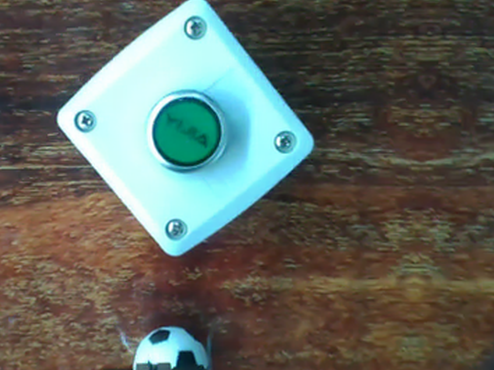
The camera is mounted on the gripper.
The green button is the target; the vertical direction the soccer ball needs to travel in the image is up.
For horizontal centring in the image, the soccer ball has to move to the right.
